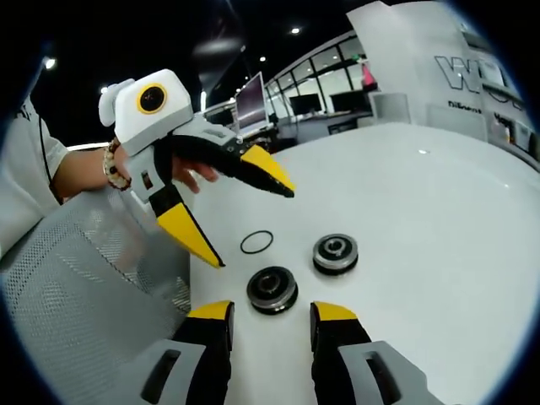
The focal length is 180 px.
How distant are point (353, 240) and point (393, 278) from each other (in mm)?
52

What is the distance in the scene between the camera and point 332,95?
3022 millimetres

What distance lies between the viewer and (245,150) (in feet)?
0.428

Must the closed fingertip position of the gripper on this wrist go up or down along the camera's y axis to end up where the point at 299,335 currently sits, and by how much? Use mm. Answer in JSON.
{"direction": "down", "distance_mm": 28}

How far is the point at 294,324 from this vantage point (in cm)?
12.1

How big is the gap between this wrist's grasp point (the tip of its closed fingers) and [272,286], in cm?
1.2

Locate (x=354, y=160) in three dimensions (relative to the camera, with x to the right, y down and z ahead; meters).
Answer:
(0.198, -0.133, 0.380)

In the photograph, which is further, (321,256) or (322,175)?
(322,175)

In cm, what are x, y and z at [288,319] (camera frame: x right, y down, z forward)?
(1.3, 8.4, 12.7)

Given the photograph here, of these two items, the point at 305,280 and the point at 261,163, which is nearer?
the point at 261,163

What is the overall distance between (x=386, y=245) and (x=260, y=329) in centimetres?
14.6

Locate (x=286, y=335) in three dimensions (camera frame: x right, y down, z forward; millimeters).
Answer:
(11, 92, 114)

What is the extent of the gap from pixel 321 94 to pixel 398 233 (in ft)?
14.759

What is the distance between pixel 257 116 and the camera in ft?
2.227

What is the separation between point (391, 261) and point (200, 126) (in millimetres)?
218

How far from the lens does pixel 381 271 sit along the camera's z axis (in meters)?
0.134

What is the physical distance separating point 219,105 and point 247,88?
5.241 metres

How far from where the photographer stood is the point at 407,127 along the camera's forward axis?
0.618m

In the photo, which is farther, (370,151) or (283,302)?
(370,151)

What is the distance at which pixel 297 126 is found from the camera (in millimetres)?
2315

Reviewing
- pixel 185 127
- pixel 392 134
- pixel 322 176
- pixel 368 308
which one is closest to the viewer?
pixel 368 308

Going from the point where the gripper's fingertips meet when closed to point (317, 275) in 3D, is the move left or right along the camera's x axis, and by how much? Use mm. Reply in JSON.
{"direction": "right", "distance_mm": 39}

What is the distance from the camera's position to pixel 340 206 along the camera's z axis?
0.241m

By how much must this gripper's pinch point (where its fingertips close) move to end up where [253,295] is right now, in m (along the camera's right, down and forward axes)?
(-0.019, 0.003, 0.009)

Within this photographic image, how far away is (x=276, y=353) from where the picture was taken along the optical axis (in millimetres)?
103

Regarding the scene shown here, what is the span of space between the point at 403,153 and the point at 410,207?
0.905ft

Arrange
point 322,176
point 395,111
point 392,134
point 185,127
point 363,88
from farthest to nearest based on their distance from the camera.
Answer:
point 363,88 > point 395,111 > point 392,134 > point 322,176 > point 185,127
